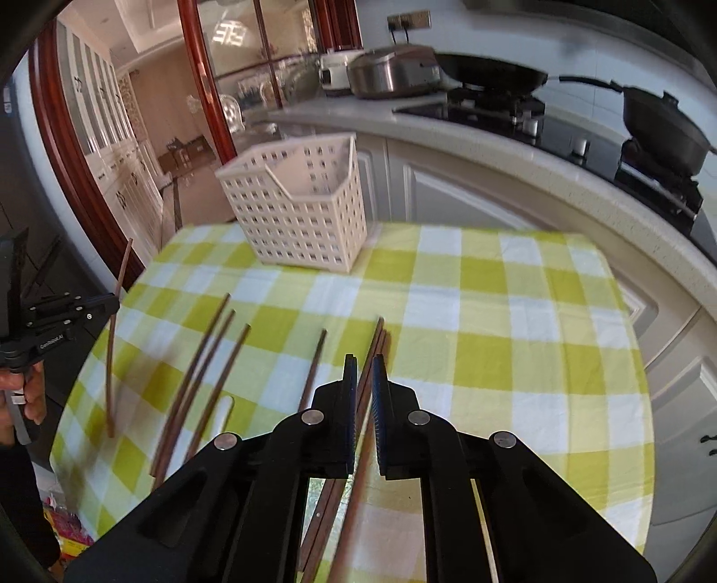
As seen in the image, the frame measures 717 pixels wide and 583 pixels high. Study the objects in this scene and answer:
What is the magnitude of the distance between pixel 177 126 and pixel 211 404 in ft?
19.75

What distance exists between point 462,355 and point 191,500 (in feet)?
0.79

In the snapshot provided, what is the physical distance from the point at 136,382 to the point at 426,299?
15.19 inches

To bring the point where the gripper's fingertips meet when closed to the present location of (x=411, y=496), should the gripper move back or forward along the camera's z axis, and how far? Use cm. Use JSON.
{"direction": "forward", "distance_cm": 3.9}

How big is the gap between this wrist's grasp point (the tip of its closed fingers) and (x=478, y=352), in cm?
16.0

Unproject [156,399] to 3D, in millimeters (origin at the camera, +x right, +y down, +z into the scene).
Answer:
(-243, 123, 246)

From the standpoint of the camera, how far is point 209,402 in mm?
240

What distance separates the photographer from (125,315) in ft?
1.17

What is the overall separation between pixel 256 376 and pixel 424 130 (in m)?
0.51

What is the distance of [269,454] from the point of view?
0.06 m

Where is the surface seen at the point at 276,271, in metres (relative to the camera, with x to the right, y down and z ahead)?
(-0.113, -0.035, 0.362)

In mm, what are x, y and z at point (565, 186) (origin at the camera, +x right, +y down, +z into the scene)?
(293, -157, 293)

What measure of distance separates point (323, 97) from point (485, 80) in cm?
94.3

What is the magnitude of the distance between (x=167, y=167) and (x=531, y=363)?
595.4 centimetres

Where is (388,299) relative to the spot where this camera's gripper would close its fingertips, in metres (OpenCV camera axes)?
(0.029, -0.034, 0.172)

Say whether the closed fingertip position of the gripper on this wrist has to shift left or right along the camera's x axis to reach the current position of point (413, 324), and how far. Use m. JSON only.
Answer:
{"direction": "right", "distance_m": 0.053}

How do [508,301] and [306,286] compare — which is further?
[306,286]

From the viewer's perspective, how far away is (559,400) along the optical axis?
19.2 cm

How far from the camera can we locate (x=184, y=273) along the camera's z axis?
15.75 inches

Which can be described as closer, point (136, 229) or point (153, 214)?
point (136, 229)

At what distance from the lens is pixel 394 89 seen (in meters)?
0.73

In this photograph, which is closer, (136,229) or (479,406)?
(479,406)

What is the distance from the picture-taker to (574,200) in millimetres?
290

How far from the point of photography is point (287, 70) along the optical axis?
1050 mm

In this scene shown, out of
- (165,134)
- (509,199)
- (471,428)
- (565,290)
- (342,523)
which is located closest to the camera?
(342,523)

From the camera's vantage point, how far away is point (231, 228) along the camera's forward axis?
467 millimetres

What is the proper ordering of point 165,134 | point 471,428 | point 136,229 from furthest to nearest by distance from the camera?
1. point 165,134
2. point 136,229
3. point 471,428
